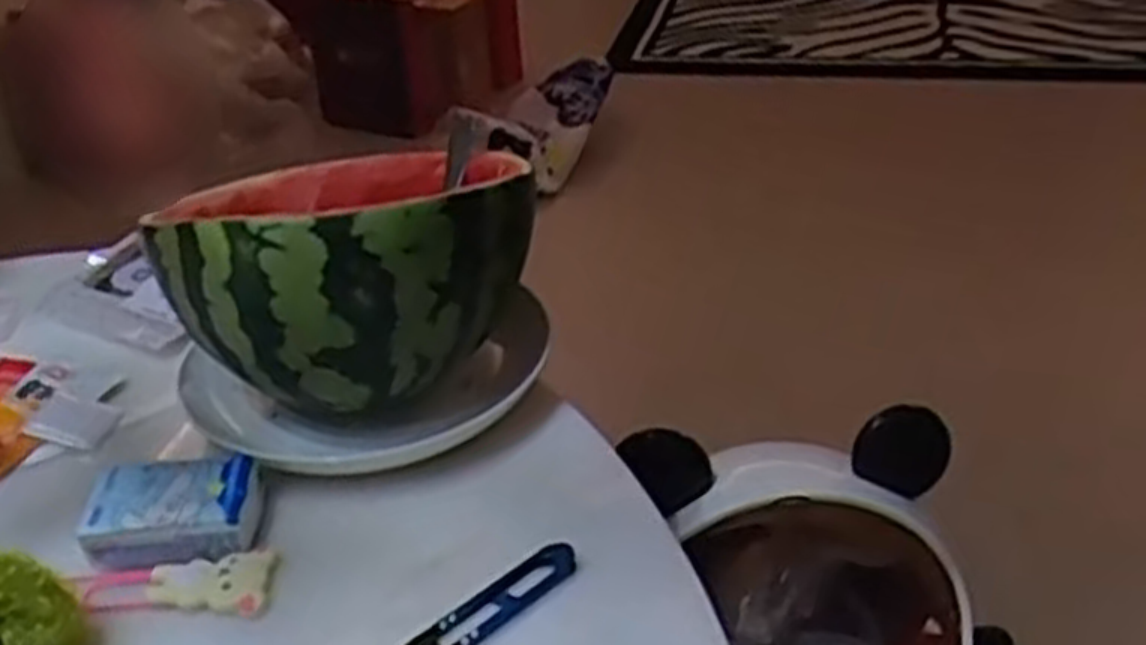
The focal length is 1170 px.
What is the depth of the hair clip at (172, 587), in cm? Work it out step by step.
Edge pixels: (74, 590), (278, 560)
Actual size ~ 9.3 cm
Size in pixels = sqrt((278 - 74)**2 + (590 - 560)**2) = 206 px
Distance from the camera = focal length * actual size / size in pixels = 1170 * 9.3 / 206 = 52.8 cm
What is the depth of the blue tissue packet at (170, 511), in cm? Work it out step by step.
Edge pixels: (80, 522), (264, 504)
Actual size ~ 8.7 cm
Size in pixels = sqrt((264 - 80)**2 + (522 - 504)**2) = 185 px
Distance from the camera = focal length * actual size / size in pixels = 1170 * 8.7 / 185 = 55.0 cm
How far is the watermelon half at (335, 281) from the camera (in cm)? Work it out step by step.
Edge pixels: (148, 261), (534, 197)
Actual size ~ 20.9 cm
Size in pixels = sqrt((534 - 148)**2 + (261 - 197)**2) = 391 px
Distance from the camera = focal length * actual size / size in pixels = 1170 * 20.9 / 391 = 62.5 cm
